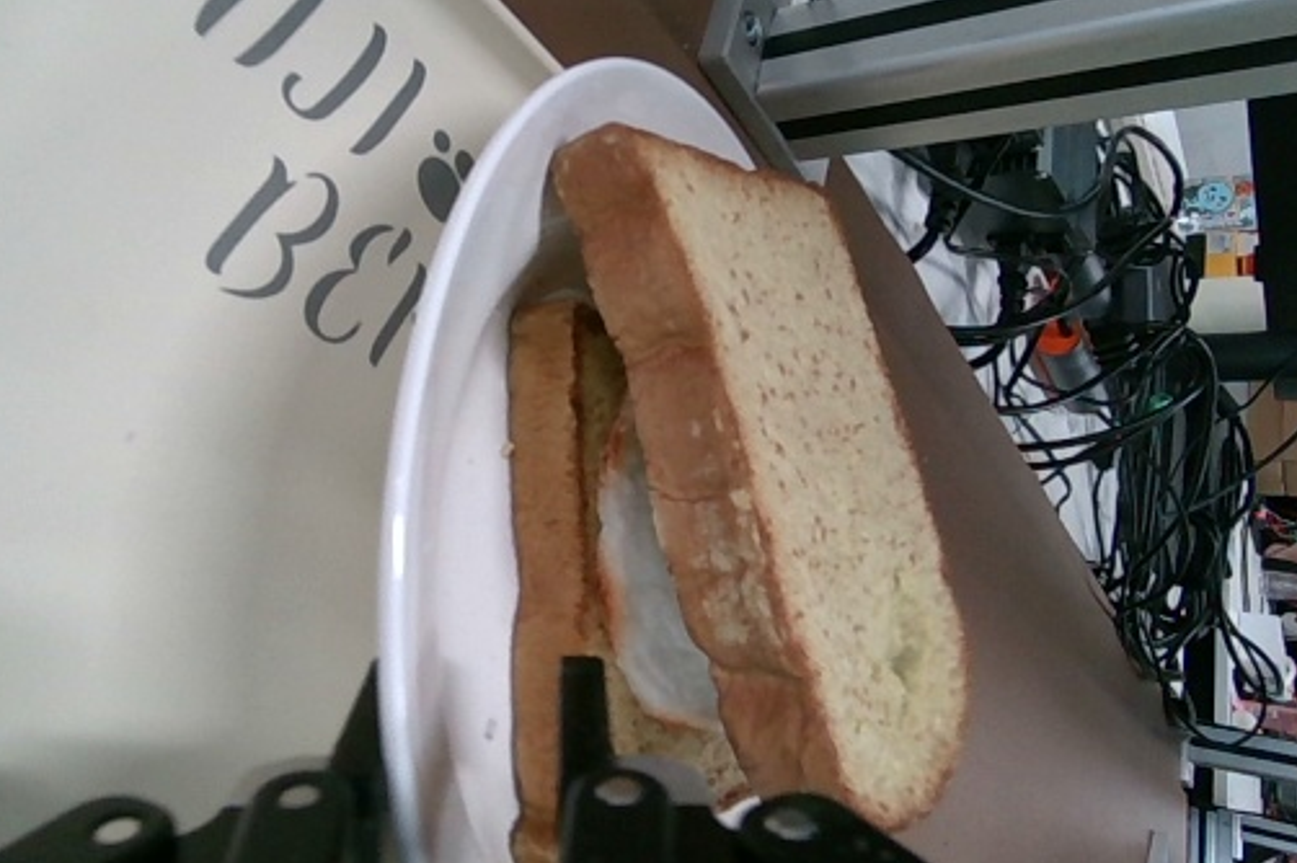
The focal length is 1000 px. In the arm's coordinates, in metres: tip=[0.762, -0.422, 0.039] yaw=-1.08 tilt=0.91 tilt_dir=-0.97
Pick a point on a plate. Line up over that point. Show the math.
Plate: pixel (448, 551)
Going straight down, the gripper lands at: (462, 707)
Offset right in the picture ≈ 0.003 m
Offset up in the picture ≈ 0.025 m
Picture right, in the arm's axes = (cos(yaw), sin(yaw)) = (cos(-1.08), sin(-1.08)) = (0.471, -0.882)
Picture up, in the arm's axes = (-sin(yaw), cos(yaw)) = (0.882, 0.471)
Move = offset right * picture right + offset up * picture up = 0.003 * (0.471, -0.882) + 0.025 * (0.882, 0.471) = (0.023, 0.009) m
New position = tip + move = (0.762, -0.422) + (0.023, 0.009) = (0.785, -0.413) m
Length of the move = sqrt(0.023^2 + 0.009^2) = 0.025 m
Lined up before moving (within 0.02 m)? 0.025 >= 0.02, so no
